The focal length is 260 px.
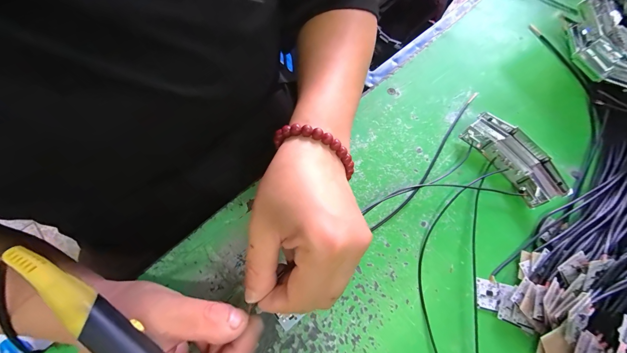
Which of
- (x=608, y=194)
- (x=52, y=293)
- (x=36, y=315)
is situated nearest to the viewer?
(x=52, y=293)

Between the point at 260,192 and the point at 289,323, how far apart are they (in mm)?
127

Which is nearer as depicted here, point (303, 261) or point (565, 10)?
point (303, 261)

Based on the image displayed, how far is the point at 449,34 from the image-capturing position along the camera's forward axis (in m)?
0.34

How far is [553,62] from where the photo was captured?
12.69 inches

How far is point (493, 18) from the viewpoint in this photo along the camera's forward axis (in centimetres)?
34.9

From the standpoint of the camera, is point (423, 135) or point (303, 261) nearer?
point (303, 261)

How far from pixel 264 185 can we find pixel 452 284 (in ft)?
0.62

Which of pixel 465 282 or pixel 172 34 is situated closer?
pixel 172 34

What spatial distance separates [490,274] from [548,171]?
0.11 m

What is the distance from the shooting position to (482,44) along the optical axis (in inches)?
13.18

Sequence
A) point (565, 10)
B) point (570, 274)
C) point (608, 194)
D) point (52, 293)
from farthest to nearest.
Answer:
point (565, 10)
point (608, 194)
point (570, 274)
point (52, 293)

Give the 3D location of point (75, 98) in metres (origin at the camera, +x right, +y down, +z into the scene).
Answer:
(-0.223, -0.073, 0.247)

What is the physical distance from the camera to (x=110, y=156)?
0.870 ft

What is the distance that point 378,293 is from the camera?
229mm

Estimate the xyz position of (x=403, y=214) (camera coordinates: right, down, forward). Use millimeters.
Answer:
(86, 37, 253)

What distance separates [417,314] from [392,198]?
10.2 cm

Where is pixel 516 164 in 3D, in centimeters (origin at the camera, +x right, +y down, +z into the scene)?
(19.9, -1.2, 25.8)

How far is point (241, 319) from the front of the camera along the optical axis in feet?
0.52

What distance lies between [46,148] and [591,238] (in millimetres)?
486

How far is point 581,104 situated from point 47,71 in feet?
1.77

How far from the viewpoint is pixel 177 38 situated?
0.15 m

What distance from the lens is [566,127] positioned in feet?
0.96
